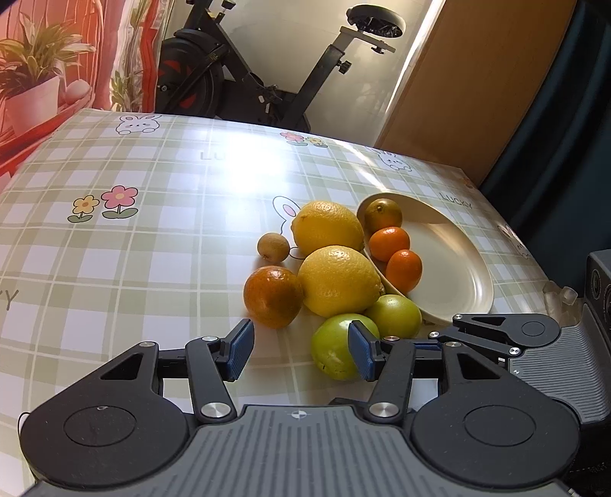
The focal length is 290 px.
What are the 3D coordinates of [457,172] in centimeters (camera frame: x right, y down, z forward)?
(39.5, -21.6, 61.6)

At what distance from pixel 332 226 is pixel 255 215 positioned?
92mm

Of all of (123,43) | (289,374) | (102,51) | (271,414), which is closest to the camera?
(271,414)

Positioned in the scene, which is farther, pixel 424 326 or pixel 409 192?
pixel 409 192

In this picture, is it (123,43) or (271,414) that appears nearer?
(271,414)

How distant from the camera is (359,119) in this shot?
1331 mm

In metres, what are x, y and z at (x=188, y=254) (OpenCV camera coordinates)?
(-0.093, -0.003, 0.229)

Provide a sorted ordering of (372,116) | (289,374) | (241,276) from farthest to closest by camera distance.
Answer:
1. (372,116)
2. (241,276)
3. (289,374)

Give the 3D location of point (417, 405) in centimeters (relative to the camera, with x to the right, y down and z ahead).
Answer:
(9.5, 11.7, 19.4)

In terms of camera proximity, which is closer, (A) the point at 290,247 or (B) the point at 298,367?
(B) the point at 298,367

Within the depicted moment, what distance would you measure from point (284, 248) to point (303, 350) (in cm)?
8.6

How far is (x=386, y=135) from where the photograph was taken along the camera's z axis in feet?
2.172

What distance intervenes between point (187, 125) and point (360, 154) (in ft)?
0.971

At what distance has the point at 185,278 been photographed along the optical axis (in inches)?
8.39

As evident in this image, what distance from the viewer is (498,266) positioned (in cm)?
37.0

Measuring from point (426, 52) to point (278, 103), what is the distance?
2.088 ft

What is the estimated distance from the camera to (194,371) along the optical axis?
7.6 centimetres

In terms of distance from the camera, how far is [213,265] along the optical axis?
0.756ft

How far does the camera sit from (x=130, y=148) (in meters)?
0.303

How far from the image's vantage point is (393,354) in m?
0.090

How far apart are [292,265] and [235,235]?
0.060m

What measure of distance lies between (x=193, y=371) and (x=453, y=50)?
742 millimetres

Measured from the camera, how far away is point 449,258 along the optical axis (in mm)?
333
